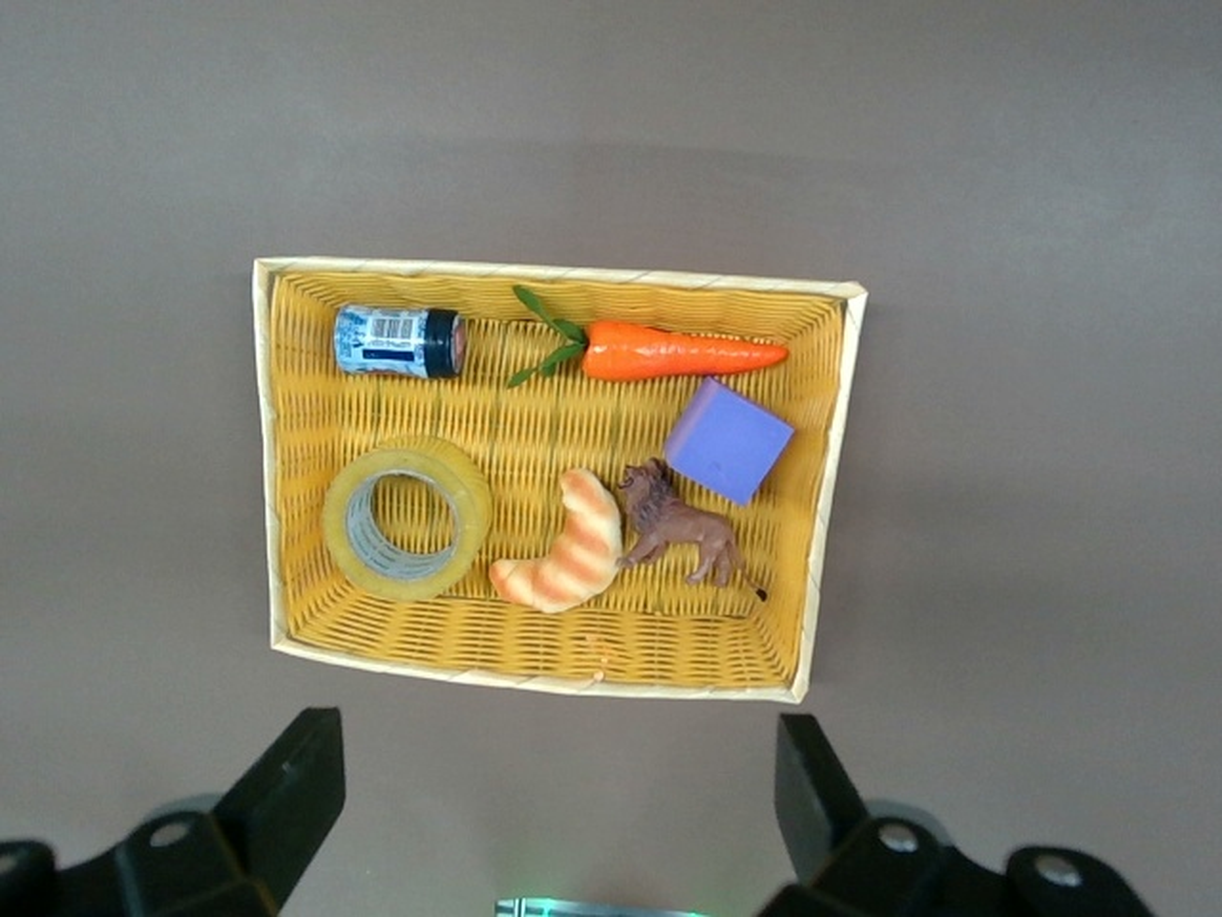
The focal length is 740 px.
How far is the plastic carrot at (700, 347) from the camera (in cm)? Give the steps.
Physical size: about 15.4 cm
Edges: (568, 340), (787, 353)
Apparent size = sqrt((787 - 568)^2 + (353 - 340)^2) = 219 px
Depth = focal length * physical size / apparent size = 740 * 15.4 / 219 = 52.0 cm
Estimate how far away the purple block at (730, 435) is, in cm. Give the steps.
Physical size: about 6.3 cm
Edges: (701, 481), (752, 401)
Apparent size = sqrt((752 - 701)^2 + (481 - 401)^2) = 95 px
Depth = focal length * physical size / apparent size = 740 * 6.3 / 95 = 49.1 cm
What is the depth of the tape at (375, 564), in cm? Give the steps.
Physical size: about 11.8 cm
Edges: (328, 544), (490, 500)
Apparent size = sqrt((490 - 328)^2 + (544 - 500)^2) = 168 px
Depth = focal length * physical size / apparent size = 740 * 11.8 / 168 = 52.0 cm
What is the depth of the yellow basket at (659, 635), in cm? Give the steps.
Physical size: about 38.4 cm
Edges: (266, 466), (830, 493)
Apparent size = sqrt((830 - 266)^2 + (493 - 466)^2) = 565 px
Depth = focal length * physical size / apparent size = 740 * 38.4 / 565 = 50.3 cm
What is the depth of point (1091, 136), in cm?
49.8
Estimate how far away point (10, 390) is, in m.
0.560
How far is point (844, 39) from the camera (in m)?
0.490
